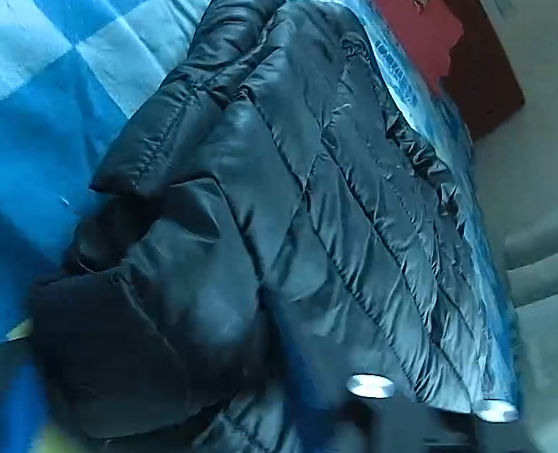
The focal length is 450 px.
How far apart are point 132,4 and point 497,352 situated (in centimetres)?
93.8

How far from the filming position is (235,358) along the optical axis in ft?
0.347

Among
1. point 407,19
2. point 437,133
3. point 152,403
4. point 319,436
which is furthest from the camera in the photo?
point 407,19

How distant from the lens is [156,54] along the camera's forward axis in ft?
0.630

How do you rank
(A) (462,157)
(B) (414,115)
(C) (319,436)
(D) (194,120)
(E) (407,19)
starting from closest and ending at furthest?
(C) (319,436)
(D) (194,120)
(B) (414,115)
(E) (407,19)
(A) (462,157)

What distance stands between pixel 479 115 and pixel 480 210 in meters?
0.557

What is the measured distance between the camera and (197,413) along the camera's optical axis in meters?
0.104

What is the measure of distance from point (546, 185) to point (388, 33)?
80.3 cm

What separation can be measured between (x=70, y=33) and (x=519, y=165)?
1758 millimetres

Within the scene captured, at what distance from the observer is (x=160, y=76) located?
18.8cm

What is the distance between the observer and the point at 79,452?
108 mm

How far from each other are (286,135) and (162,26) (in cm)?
10.4

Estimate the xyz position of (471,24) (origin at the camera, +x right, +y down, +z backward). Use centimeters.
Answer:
(84.0, -78.2, -157.3)

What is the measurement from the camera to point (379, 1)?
1.197 metres

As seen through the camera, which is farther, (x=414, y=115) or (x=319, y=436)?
(x=414, y=115)

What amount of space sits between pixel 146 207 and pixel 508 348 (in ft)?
3.532

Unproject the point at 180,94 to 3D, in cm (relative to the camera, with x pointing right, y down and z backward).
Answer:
(-3.4, -4.7, -15.1)

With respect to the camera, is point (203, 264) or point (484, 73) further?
point (484, 73)

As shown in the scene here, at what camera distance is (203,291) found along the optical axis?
0.339 feet

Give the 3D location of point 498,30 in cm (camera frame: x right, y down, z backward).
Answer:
(100.8, -79.2, -162.5)

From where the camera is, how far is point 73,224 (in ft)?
0.417

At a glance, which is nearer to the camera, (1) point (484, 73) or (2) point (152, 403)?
(2) point (152, 403)

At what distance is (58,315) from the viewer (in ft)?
0.315
